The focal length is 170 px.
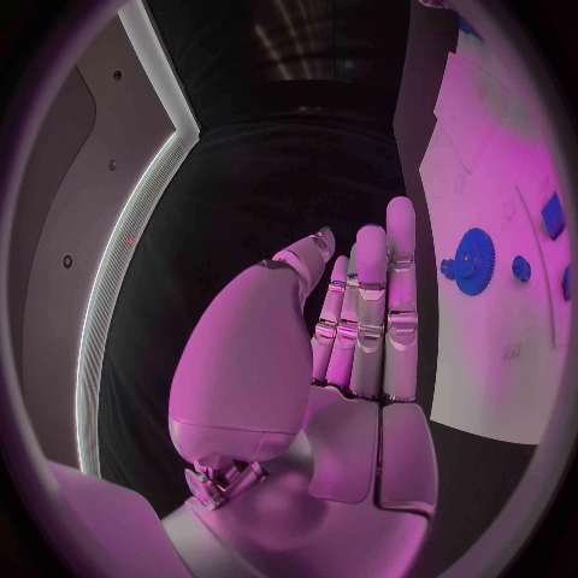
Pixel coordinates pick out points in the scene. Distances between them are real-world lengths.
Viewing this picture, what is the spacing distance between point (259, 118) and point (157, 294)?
127.0cm

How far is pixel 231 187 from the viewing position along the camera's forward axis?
84.0cm

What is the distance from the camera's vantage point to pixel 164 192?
1.039 meters

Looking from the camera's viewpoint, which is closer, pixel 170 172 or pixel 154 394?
pixel 154 394

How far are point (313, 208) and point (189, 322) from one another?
0.700 metres

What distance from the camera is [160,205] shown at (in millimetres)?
986

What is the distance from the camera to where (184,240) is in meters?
0.803

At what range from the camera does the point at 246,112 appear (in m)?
1.070

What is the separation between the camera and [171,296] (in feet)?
2.359

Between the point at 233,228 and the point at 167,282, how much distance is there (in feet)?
1.456

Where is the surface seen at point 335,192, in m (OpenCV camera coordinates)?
(0.204, -0.364, 0.696)

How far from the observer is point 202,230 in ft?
2.598

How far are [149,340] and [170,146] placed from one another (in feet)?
4.538

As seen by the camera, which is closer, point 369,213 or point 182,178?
point 369,213

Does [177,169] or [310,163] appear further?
[177,169]

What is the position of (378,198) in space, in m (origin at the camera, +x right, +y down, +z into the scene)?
(0.401, -0.337, 0.647)

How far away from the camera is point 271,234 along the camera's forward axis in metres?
0.698

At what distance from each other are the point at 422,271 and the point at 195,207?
110.3 cm

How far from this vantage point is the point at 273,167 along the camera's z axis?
816 millimetres

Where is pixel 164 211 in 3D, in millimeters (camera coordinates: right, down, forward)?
(-942, -465, 945)

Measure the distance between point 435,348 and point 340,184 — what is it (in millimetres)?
708
